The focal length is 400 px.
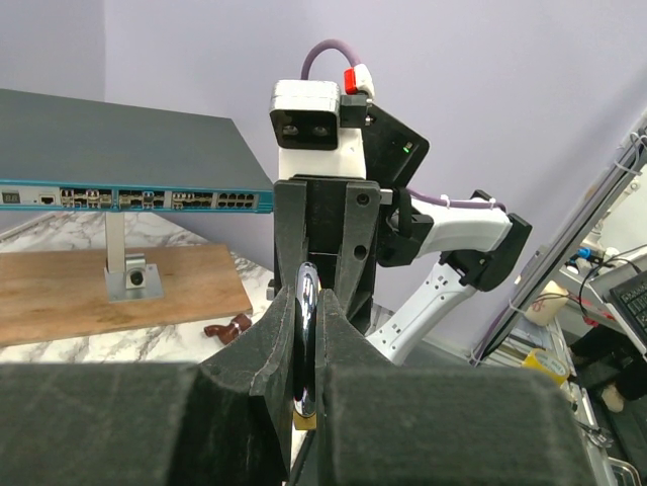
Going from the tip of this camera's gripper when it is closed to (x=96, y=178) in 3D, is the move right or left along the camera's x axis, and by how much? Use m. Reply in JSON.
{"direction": "left", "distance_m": 0.296}

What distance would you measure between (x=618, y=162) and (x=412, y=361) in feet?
1.776

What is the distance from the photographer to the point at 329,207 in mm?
260

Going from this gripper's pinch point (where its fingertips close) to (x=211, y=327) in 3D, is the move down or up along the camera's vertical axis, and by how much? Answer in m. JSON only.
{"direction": "down", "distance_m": 0.134}

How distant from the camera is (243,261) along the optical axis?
96.8cm

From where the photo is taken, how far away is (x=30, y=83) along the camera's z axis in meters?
0.742

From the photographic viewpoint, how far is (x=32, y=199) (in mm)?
486

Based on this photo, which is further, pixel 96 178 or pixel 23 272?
pixel 23 272

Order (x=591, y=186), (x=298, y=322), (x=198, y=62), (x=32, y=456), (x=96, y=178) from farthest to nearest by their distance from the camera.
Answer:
(x=198, y=62) → (x=591, y=186) → (x=96, y=178) → (x=298, y=322) → (x=32, y=456)

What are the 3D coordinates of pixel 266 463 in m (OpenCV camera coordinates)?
(-0.009, 0.033, 0.061)

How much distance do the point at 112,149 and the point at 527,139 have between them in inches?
27.13

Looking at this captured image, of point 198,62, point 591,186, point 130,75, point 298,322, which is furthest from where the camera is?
point 130,75

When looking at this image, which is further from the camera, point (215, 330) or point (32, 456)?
point (215, 330)

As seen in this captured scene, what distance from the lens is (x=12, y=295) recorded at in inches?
26.92

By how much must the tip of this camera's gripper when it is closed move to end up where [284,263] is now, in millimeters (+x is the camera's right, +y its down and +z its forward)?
(-19, -9, 96)

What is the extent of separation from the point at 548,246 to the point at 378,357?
80.1 cm

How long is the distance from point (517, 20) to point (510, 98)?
11.9 centimetres

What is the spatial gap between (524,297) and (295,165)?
2.349ft

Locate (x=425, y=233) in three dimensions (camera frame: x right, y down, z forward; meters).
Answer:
(0.102, -0.015, 0.408)

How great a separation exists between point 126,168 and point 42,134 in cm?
13.5

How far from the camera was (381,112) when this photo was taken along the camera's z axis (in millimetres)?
307

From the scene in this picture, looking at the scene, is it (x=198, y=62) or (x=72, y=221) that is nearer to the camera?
(x=198, y=62)

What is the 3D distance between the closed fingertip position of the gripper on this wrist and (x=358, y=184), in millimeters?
120

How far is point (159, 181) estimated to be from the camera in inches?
21.82

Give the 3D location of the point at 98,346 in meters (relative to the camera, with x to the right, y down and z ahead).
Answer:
(-0.389, 0.169, 0.671)

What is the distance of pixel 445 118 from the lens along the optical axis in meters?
0.726

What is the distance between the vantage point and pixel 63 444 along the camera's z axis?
30mm
